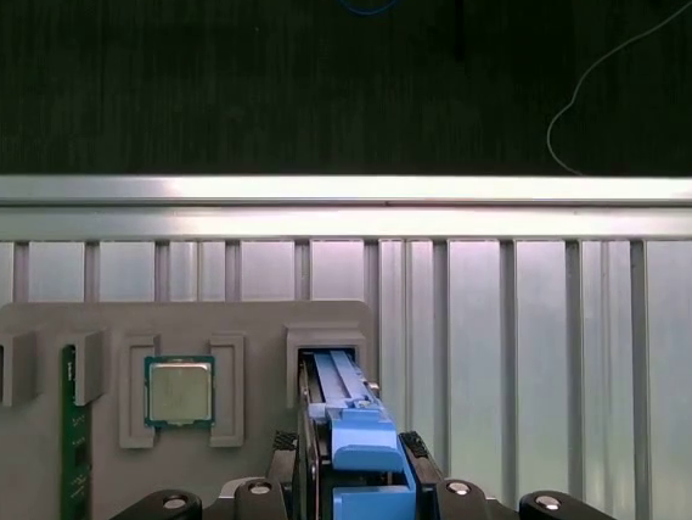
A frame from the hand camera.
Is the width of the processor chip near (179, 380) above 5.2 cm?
no
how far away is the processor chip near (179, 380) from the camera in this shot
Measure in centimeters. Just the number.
24.8
